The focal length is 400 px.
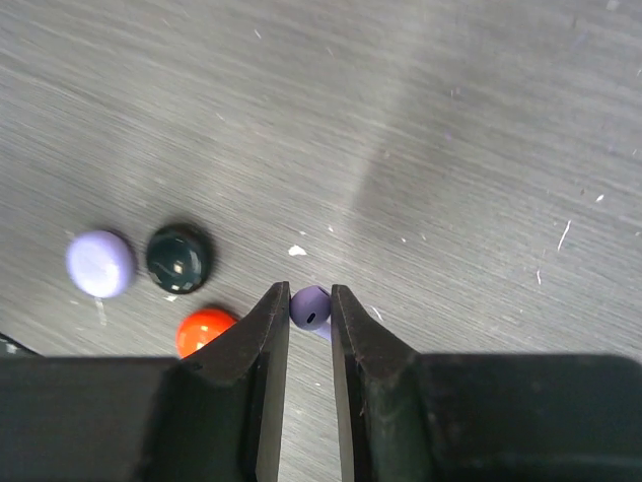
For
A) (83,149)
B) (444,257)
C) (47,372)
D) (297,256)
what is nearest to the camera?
(47,372)

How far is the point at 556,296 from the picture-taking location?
0.22 metres

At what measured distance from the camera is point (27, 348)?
34.3 cm

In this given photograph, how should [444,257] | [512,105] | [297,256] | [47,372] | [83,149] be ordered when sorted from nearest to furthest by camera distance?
[47,372] < [512,105] < [444,257] < [297,256] < [83,149]

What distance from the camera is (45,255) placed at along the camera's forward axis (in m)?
0.31

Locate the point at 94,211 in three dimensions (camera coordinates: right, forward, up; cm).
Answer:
(-16.7, 29.0, 2.2)

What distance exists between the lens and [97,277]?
277 mm

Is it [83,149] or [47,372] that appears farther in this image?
[83,149]

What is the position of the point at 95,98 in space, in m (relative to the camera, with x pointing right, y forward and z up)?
(-0.153, 0.268, 0.097)

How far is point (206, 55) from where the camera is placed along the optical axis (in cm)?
24.2

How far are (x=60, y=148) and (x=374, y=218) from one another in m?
0.23

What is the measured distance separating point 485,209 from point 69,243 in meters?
0.30

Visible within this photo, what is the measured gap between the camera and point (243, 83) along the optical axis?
0.24 meters

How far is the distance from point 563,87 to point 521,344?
0.14m

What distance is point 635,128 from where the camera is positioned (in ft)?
0.65

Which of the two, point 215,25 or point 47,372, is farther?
point 215,25

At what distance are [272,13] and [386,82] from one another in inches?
3.04

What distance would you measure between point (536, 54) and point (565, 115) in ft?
0.11

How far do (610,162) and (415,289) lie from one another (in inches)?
4.74

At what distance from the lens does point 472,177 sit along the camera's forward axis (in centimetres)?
22.1

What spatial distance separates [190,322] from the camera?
0.27 metres

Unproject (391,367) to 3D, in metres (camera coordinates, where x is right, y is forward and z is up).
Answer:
(0.013, 0.072, -0.023)

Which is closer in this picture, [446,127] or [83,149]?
[446,127]
